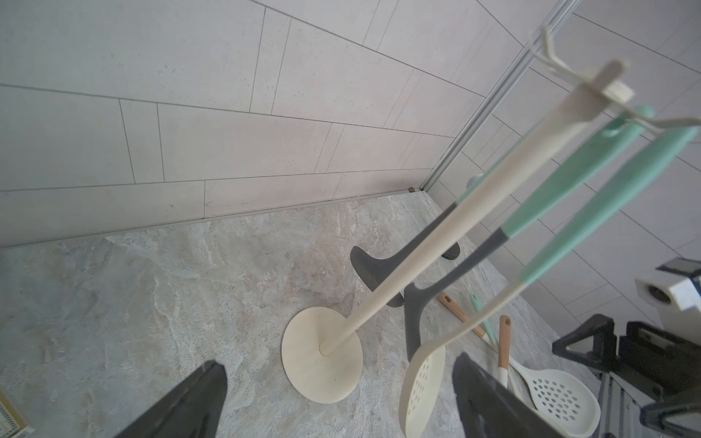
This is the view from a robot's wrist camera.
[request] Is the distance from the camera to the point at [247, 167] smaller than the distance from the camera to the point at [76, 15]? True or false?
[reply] False
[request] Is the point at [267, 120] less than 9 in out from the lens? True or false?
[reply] False
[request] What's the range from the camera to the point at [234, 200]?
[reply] 19.5 in
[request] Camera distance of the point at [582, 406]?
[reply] 18.9 in
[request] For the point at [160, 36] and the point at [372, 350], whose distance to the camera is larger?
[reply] The point at [372, 350]
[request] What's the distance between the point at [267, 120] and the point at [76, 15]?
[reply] 8.8 in
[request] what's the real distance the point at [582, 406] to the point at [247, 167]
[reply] 30.9 in
